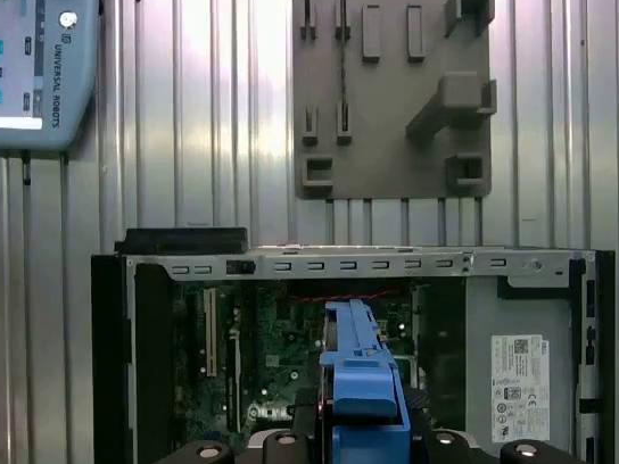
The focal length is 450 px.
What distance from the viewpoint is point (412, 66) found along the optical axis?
0.471m

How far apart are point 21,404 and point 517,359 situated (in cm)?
49.2

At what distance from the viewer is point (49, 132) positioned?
1.464 feet

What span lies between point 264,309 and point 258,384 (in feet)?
0.253

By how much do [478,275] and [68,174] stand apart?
42.1cm

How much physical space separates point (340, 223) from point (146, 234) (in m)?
0.211

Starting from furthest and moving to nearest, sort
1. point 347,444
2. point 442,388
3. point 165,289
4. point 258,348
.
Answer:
point 258,348, point 165,289, point 442,388, point 347,444

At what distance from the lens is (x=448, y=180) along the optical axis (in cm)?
46.4

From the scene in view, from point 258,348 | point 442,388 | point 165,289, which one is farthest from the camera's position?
point 258,348

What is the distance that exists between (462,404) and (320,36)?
37.7cm

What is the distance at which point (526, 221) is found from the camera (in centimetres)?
47.8

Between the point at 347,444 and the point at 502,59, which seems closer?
the point at 347,444

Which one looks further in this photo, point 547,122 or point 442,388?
point 547,122

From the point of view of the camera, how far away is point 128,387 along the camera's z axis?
1.017 ft

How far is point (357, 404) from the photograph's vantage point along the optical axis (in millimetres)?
122

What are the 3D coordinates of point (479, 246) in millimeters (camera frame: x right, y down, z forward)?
(183, 15, 478)

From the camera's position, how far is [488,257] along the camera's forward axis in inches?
12.03

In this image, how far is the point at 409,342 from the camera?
0.456 meters

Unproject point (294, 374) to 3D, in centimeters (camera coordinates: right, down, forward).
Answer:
(-1.5, 14.5, 45.8)

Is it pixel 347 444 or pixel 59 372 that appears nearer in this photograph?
pixel 347 444

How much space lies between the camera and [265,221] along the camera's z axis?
0.482 metres

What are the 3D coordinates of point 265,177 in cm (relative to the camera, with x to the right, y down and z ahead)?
(-4.6, -5.7, 48.3)

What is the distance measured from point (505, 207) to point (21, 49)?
51.8 cm
